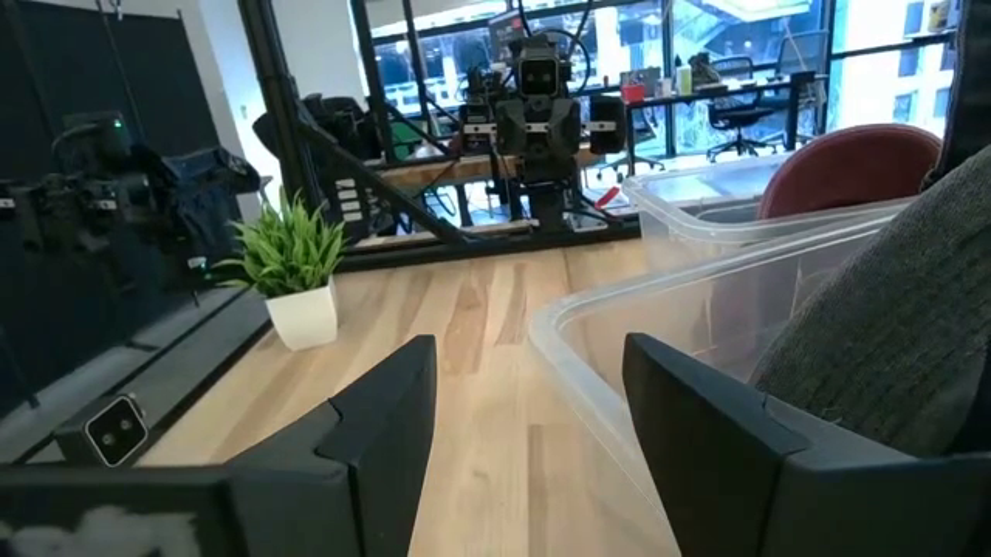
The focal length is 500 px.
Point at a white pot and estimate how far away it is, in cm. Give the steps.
Position in the image: (304, 316)
Edges: (275, 328), (335, 309)
Span in the image = √((335 - 275)² + (328 - 309)²) = 63 px
Real span ≈ 6.5 cm
Distance from the camera = focal length · real span / span in the image = 500 · 6.5 / 63 = 51.6 cm
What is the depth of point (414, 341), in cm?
10.1
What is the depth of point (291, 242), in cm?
51.5
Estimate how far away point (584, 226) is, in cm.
76.3
